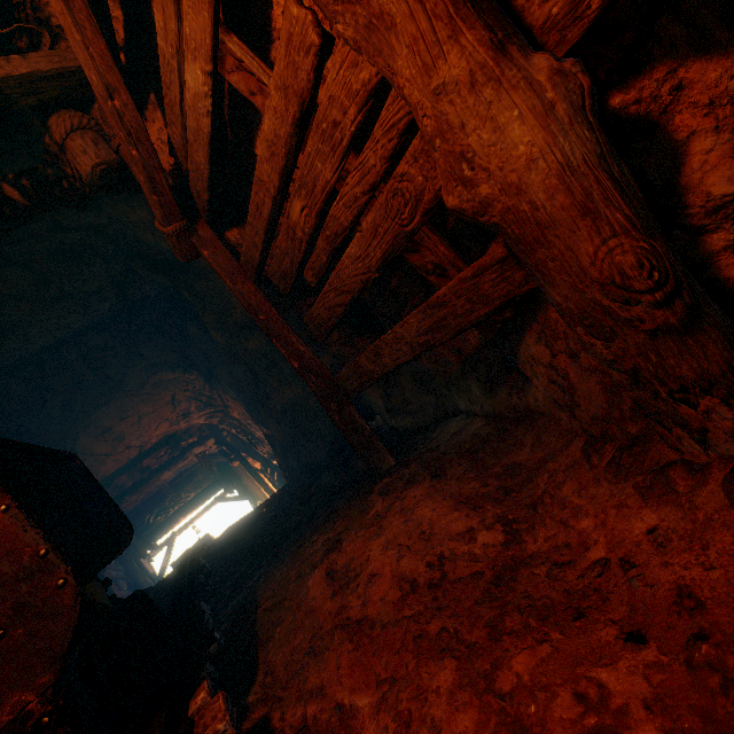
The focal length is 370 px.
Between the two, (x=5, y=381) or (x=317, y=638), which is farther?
(x=5, y=381)

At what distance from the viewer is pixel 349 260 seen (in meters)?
2.20

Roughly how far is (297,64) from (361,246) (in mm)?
837

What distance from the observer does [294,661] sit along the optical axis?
192cm

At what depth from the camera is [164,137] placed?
3.25 meters

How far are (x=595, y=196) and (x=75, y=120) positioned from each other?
3941 millimetres

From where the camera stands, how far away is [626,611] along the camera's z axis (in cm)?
101

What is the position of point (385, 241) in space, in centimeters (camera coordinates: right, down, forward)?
(10, -65, 190)

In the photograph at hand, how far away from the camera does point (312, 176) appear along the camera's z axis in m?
2.01

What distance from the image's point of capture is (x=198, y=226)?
3.29 metres

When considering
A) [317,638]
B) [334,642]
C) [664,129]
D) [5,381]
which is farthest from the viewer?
[5,381]

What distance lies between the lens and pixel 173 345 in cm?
817

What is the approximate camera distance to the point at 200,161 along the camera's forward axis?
2760 millimetres

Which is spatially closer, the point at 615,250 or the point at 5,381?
the point at 615,250

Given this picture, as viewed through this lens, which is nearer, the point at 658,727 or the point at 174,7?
the point at 658,727

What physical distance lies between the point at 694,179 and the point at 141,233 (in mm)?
6162

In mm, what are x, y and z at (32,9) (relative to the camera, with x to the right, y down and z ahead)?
(-2462, -2631, 2703)

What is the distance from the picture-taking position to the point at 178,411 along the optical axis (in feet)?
32.2

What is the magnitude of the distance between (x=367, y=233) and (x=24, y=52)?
3.32 m

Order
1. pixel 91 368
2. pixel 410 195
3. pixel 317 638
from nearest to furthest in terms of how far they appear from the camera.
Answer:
pixel 410 195
pixel 317 638
pixel 91 368

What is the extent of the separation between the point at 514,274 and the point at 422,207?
0.50 meters

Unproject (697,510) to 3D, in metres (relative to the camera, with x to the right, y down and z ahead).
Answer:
(0.92, 0.40, 1.02)

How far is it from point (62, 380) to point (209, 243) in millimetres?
5765
